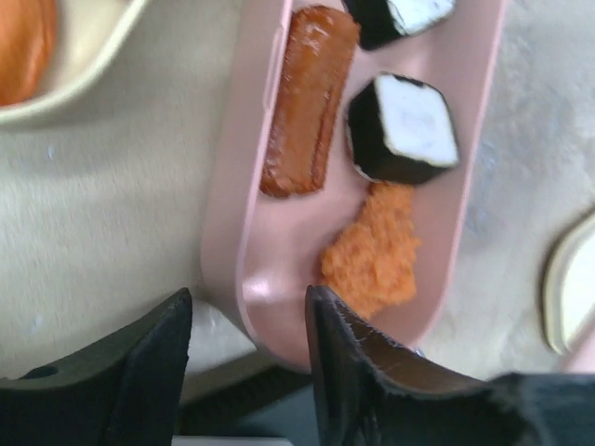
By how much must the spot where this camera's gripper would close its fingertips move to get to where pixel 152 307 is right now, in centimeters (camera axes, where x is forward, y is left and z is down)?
(0.2, 4.0, 0.7)

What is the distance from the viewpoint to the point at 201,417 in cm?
15.3

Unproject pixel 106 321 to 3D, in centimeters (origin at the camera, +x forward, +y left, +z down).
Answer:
(14.2, 7.0, 3.6)

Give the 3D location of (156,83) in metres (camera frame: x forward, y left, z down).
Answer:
(0.141, 0.051, -0.050)

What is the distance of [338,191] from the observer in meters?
0.187

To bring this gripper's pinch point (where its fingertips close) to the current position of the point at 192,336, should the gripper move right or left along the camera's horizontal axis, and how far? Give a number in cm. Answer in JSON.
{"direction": "left", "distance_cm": 2.7}

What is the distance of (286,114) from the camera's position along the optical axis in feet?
0.488

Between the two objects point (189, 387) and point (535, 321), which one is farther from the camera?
point (535, 321)

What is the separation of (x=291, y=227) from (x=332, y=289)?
0.111ft

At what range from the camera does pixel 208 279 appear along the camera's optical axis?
0.142 m

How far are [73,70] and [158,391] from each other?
100 mm

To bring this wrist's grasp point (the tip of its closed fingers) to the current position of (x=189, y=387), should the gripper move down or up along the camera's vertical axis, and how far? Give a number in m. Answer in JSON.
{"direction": "down", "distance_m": 0.043}

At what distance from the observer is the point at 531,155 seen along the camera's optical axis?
0.271 metres

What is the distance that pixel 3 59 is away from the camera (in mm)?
100

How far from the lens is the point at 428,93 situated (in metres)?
0.173

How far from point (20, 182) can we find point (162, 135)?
0.049 m

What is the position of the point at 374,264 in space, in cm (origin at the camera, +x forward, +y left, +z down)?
(16.4, -3.1, 1.7)

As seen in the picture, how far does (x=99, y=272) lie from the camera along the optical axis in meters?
0.138

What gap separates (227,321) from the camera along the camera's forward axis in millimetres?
168

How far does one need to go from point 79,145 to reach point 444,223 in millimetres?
144

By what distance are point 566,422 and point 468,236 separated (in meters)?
0.228

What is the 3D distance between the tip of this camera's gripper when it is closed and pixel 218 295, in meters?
0.016

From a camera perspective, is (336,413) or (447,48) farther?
(447,48)

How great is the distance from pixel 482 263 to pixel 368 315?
125 millimetres

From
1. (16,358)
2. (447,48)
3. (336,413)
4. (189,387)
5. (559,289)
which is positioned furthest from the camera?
(559,289)

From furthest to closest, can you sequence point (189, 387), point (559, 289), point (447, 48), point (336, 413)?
point (559, 289) → point (447, 48) → point (189, 387) → point (336, 413)

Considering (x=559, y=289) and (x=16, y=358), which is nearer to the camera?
(x=16, y=358)
